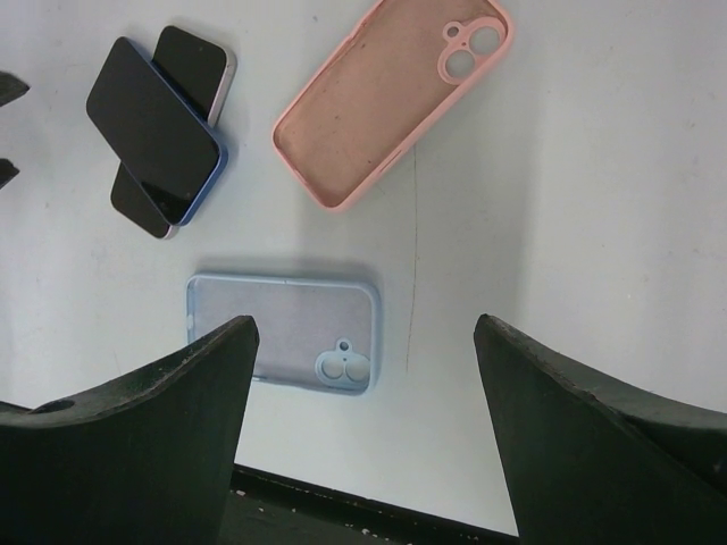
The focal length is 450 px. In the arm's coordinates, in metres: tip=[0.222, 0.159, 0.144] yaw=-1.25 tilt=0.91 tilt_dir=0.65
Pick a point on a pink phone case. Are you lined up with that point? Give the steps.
Pink phone case: at (386, 102)
Going straight down, the gripper lands at: (448, 293)
Error right in the picture: about -0.036 m
Error up in the picture: about 0.116 m
Picture right, in the arm's axes = (cos(yaw), sin(yaw)) = (cos(-1.25), sin(-1.25)) = (0.315, -0.949)
Picture up, in the arm's axes = (-sin(yaw), cos(yaw)) = (0.949, 0.315)
Move = error right * picture right + error up * picture up = -0.036 * (0.315, -0.949) + 0.116 * (0.949, 0.315) = (0.099, 0.071) m
Goal = tip + move = (0.222, 0.159) + (0.099, 0.071) = (0.321, 0.230) m
Distance to move = sqrt(0.099^2 + 0.071^2) = 0.122 m
Lined up (within 0.02 m)? 0.122 >= 0.02, so no
